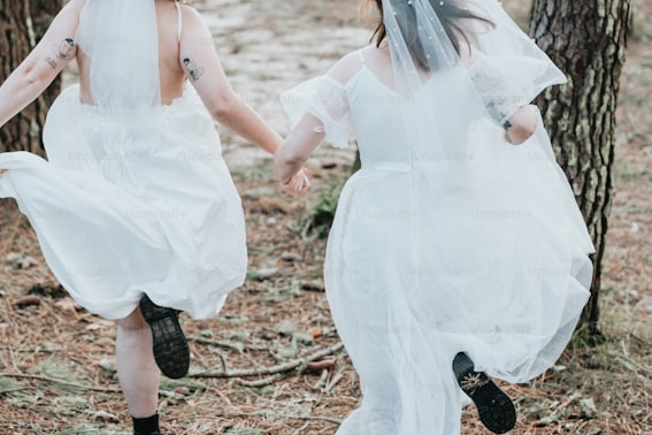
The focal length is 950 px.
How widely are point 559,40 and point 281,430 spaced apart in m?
2.24

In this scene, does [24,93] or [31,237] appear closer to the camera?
[24,93]

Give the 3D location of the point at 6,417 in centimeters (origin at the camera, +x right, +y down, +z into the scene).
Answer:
(-146, 91, 433)

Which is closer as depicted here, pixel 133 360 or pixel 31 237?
pixel 133 360

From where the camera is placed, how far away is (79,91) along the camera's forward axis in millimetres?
3981

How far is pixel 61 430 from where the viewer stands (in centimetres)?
425

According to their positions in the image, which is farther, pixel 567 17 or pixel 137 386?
pixel 567 17

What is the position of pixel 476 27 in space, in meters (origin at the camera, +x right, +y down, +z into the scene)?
(0.55, -0.70, 3.51)

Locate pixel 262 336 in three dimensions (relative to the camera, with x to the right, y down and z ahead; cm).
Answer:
(-36, 67, 540)

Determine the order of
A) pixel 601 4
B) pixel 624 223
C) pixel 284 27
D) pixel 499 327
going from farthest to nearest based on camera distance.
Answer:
pixel 284 27 > pixel 624 223 > pixel 601 4 > pixel 499 327

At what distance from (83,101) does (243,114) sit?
2.31ft

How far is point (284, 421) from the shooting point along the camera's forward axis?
4.44 metres

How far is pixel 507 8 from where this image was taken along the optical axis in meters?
12.9

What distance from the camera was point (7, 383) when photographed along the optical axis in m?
4.60

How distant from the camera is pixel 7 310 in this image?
5.47m

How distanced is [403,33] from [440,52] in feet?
0.49

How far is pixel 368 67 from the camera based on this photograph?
3.49 meters

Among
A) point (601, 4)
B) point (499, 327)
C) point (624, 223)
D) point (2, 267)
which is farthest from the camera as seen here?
point (624, 223)

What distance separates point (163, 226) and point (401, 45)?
1.15 m

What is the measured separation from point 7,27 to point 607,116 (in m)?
3.96

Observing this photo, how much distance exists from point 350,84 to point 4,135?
3.73 metres

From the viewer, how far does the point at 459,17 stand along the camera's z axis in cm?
346

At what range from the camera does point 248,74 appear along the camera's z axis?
36.9 ft
